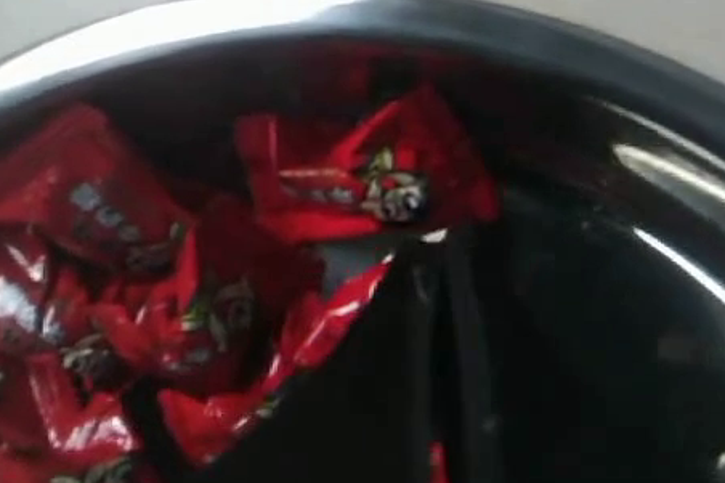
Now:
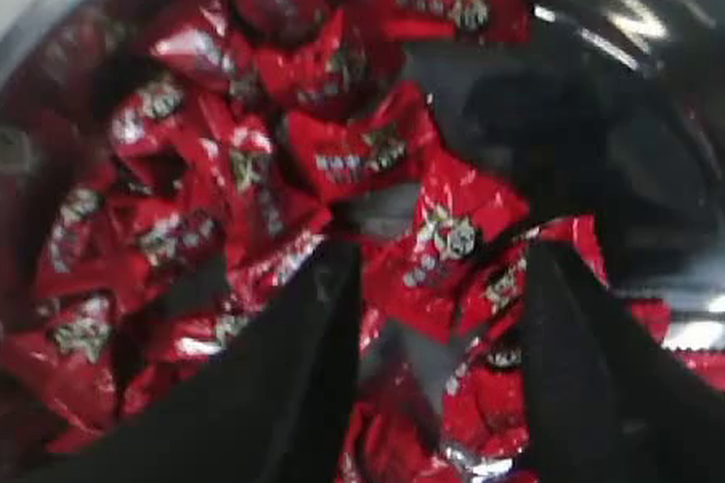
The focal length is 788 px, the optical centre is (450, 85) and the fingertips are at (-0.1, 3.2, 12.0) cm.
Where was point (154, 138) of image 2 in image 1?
out of view
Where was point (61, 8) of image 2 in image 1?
out of view
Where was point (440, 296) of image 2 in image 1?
out of view
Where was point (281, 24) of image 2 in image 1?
[123, 251]
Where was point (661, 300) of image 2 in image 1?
out of view
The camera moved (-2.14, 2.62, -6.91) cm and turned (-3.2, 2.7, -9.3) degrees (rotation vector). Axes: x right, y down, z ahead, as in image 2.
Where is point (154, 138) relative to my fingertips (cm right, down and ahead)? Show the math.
In image 1: out of view, so can't triangulate
Estimated depth ≈ 19.6 cm
Right of the camera = (x - centre x) × depth / focal length = (154 - 450) × 19.6 / 788 = -7.4 cm
Down from the camera = (y - centre y) × depth / focal length = (138 - 85) × 19.6 / 788 = 1.3 cm
Offset = (right, down, depth) - fingertips = (-7.4, 1.3, 19.6) - (-0.1, 3.2, 12.0) = (-7.3, -1.9, 7.6) cm
Would the fingertips close on that exact spot? no
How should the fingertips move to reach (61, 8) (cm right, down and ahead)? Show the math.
In image 1: out of view, so can't triangulate
Estimated depth ≈ 18.7 cm
Right of the camera = (x - centre x) × depth / focal length = (61 - 450) × 18.7 / 788 = -9.2 cm
Down from the camera = (y - centre y) × depth / focal length = (8 - 85) × 18.7 / 788 = -1.8 cm
Offset = (right, down, depth) - fingertips = (-9.2, -1.8, 18.7) - (-0.1, 3.2, 12.0) = (-9.1, -5.0, 6.7) cm
Would the fingertips close on that exact spot? no
